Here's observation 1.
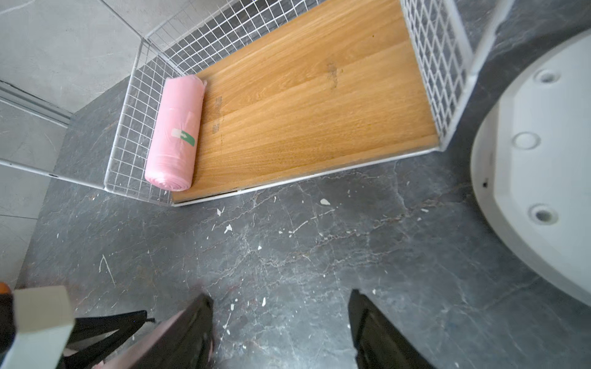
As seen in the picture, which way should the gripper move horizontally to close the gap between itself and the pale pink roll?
left
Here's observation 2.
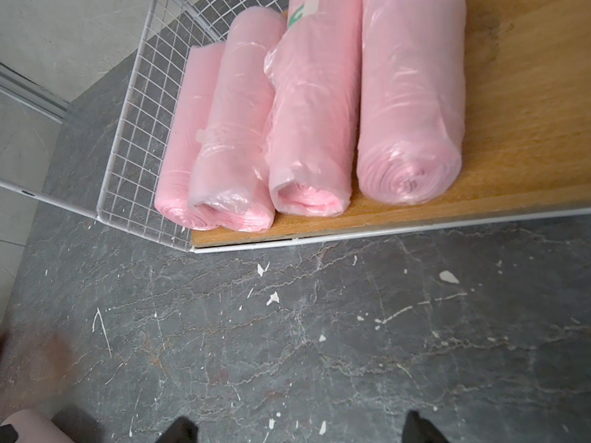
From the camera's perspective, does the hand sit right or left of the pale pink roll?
left
